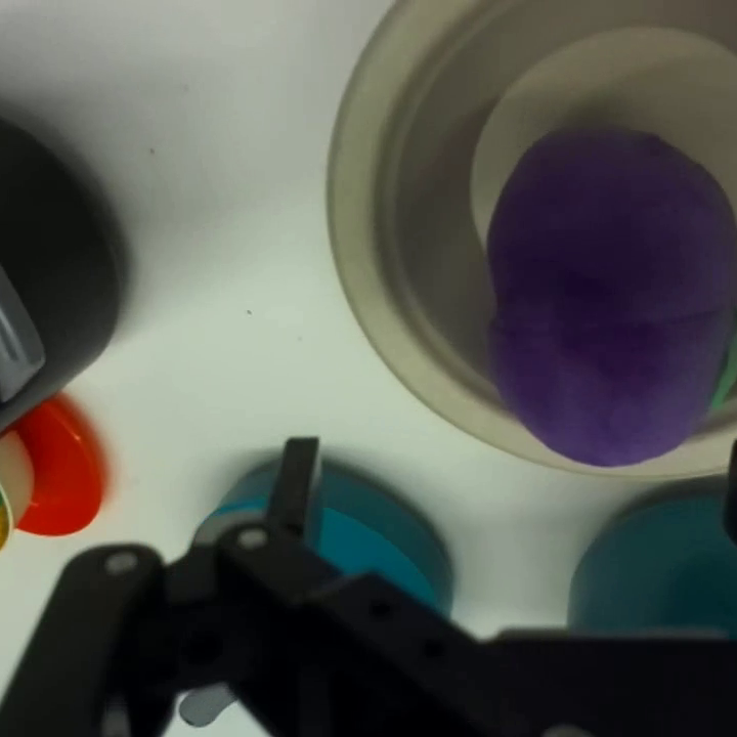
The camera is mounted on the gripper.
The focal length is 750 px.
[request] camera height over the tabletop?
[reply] 22.5 cm
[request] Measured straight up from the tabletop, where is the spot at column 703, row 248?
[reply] 5.6 cm
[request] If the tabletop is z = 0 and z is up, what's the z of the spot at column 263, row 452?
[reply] 0.0 cm
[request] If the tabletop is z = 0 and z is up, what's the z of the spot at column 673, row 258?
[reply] 6.1 cm
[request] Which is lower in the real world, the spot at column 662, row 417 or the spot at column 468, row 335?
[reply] the spot at column 468, row 335
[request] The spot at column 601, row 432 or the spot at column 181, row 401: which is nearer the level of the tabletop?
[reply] the spot at column 181, row 401
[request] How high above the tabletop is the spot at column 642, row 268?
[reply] 6.4 cm
